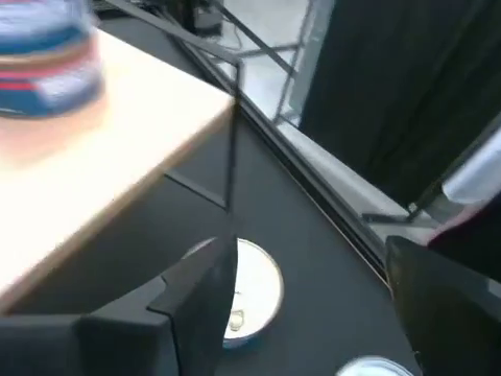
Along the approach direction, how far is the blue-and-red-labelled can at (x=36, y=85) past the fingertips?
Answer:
Roughly 106mm ahead of the tips.
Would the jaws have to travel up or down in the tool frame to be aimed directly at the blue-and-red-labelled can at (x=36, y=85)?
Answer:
It's up in the gripper's frame.
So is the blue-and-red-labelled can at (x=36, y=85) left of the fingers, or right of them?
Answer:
Left.
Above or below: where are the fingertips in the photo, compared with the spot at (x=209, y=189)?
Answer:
In the photo, the fingertips are below the spot at (x=209, y=189).
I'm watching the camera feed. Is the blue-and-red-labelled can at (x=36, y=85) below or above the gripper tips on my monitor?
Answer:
In the picture, the blue-and-red-labelled can at (x=36, y=85) is above the gripper tips.
